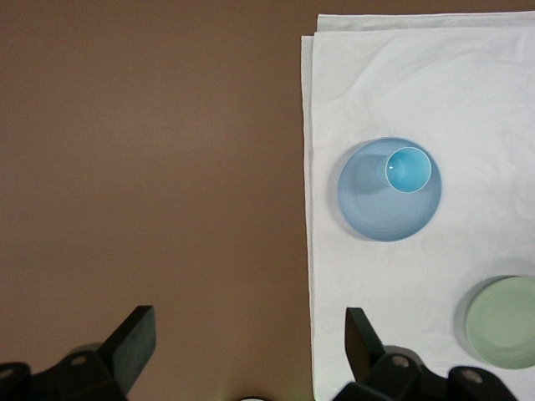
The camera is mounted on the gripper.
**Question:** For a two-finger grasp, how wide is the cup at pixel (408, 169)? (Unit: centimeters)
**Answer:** Looks like 9.3 centimeters.

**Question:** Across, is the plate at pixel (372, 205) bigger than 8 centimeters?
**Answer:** yes

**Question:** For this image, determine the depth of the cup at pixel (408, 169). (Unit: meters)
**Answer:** I'd estimate 0.595 meters.

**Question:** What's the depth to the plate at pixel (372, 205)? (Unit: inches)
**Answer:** About 24.7 inches.

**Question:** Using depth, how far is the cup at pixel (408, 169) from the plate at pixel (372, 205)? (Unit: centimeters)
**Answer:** Roughly 9.4 centimeters in a straight line.

